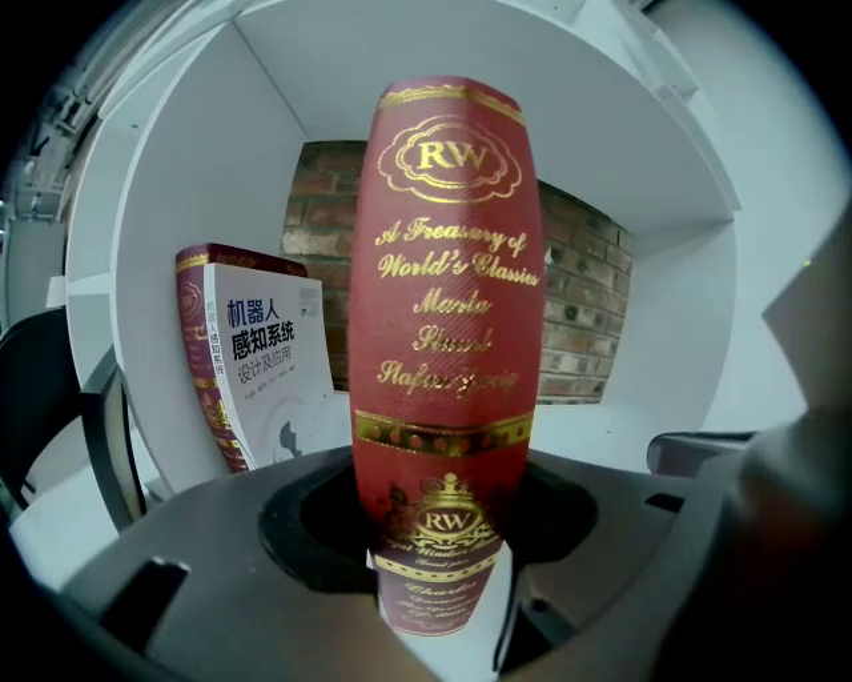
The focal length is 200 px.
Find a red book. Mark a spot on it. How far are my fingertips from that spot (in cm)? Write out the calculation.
Where the fingertips would meet: pixel (441, 435), depth ≈ 11.0 cm
Red book: pixel (451, 335), depth ≈ 5.0 cm
Ahead = object depth - fingertip depth = 5.0 - 11.0 = -6.0 cm
Right of the fingertips ≈ -0.2 cm
Down from the fingertips ≈ -5.5 cm
Straight-line distance = √(ahead² + right² + down²) = √((-6.0)² + (-0.2)² + (-5.5)²) = 8.1 cm
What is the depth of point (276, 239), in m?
0.24
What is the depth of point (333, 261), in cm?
34.5
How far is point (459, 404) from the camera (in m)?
0.05
